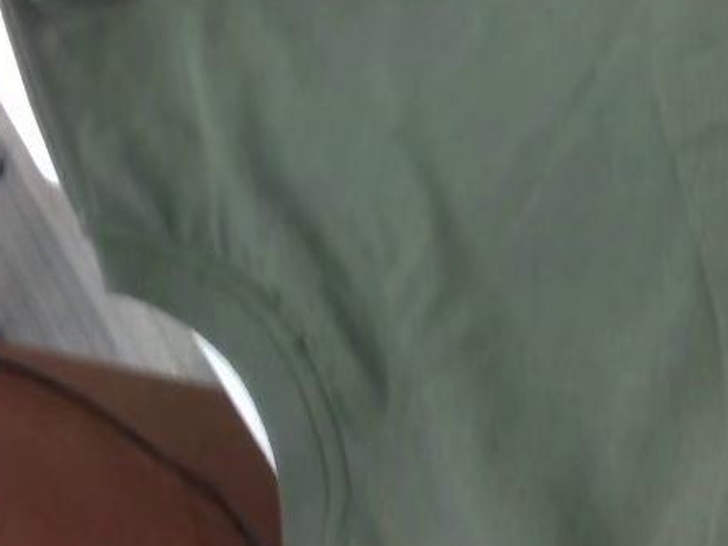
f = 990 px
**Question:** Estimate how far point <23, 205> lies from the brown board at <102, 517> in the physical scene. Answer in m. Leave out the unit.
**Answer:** 1.192

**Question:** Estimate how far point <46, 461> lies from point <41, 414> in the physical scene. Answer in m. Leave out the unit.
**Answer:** 0.061

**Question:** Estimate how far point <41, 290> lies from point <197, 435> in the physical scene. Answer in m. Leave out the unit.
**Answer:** 0.852

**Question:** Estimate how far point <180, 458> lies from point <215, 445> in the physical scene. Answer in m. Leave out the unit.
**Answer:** 0.078

